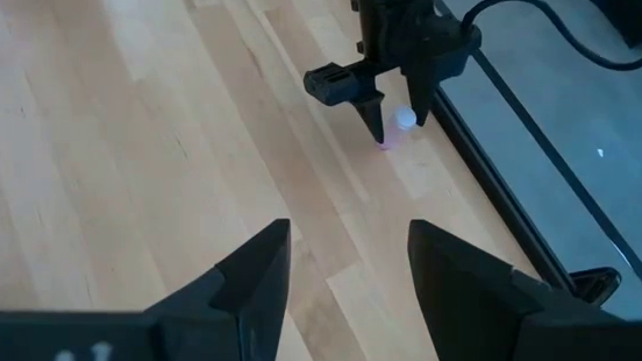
<question>Depth of the spot at [58, 232] from the viewer?</question>
<answer>approximately 13.2 inches</answer>
<question>Estimate depth: the spot at [556, 185].</question>
<answer>approximately 65.3 inches</answer>
<question>Does the spot at [392, 360] or the spot at [461, 29] sit farther from the camera?</question>
<answer>the spot at [392, 360]</answer>
<question>What's the camera depth reading for the spot at [54, 259]?</question>
<answer>approximately 12.9 inches</answer>
